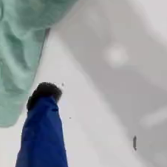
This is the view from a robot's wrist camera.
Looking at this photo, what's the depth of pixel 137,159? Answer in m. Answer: 0.265 m.
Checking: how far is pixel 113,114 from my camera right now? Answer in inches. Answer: 10.1 in.
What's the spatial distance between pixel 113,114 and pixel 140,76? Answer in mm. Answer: 35 mm.
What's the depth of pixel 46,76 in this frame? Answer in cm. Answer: 26.6 cm.
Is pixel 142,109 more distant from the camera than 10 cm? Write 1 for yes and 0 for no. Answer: 1
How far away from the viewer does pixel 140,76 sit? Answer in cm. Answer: 24.0 cm.
